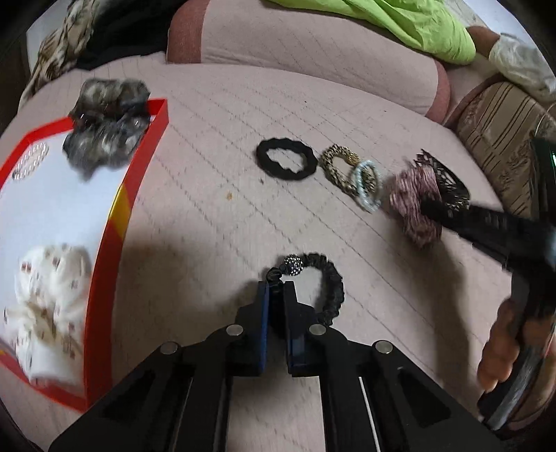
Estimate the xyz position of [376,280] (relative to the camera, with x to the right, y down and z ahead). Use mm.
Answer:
(76, 36, 148)

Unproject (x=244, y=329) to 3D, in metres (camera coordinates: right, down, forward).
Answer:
(-0.013, 0.041, 0.083)

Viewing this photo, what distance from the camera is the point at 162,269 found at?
0.12m

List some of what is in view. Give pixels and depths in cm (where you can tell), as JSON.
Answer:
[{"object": "striped cushion", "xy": [503, 138]}, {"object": "green cloth", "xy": [399, 24]}, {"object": "white cherry-print scrunchie", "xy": [52, 296]}, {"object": "leopard hair tie", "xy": [338, 163]}, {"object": "pale bead bracelet", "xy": [366, 184]}, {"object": "pink bolster cushion", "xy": [312, 52], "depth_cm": 34.1}]

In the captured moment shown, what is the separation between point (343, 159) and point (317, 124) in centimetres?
6.4

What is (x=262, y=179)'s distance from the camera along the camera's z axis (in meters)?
0.17

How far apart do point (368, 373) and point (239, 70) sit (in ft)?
1.46

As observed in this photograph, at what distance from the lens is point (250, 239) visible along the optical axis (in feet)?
0.47

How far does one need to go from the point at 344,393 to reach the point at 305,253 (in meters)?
0.10

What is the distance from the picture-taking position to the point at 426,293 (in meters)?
0.15

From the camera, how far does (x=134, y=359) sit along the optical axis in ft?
0.28

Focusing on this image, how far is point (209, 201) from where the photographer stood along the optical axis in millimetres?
152

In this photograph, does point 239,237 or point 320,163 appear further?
point 320,163

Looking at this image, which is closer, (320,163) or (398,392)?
(398,392)

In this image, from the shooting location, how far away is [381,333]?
126 mm

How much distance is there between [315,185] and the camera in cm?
18.4

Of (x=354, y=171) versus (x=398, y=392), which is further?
(x=354, y=171)

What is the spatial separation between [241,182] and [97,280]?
0.419ft
